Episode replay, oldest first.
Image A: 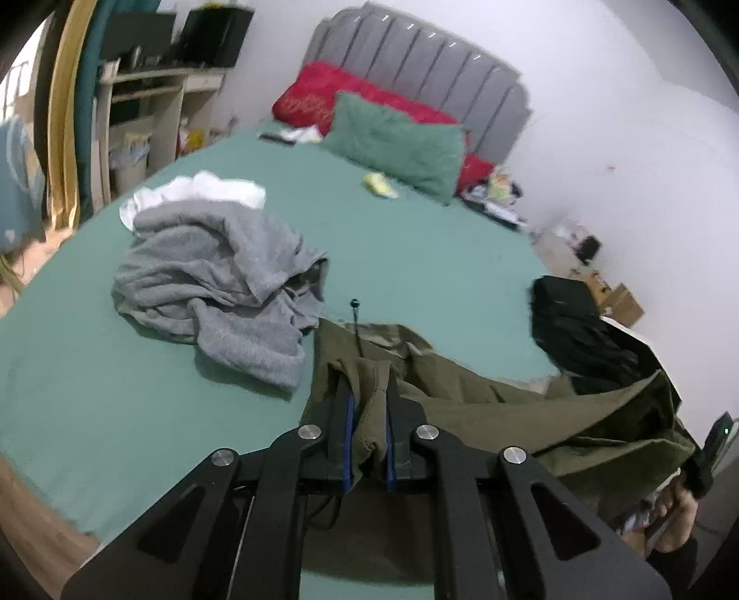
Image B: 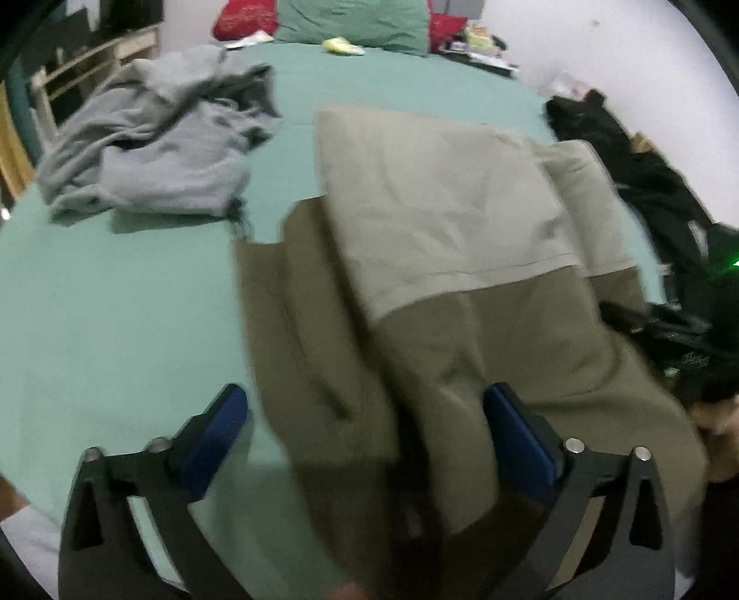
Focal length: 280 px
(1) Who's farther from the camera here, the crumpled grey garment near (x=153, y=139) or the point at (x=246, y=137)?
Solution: the point at (x=246, y=137)
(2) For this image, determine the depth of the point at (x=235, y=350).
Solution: 14.9 centimeters
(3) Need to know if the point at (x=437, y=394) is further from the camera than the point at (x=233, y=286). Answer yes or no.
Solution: no
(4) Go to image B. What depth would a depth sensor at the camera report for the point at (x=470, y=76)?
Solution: 65.4 centimeters
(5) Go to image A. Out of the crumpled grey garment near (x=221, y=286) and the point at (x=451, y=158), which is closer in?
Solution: the crumpled grey garment near (x=221, y=286)
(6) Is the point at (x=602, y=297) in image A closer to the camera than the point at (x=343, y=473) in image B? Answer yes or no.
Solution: no
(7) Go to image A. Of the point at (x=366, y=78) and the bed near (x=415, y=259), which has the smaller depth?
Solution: the bed near (x=415, y=259)
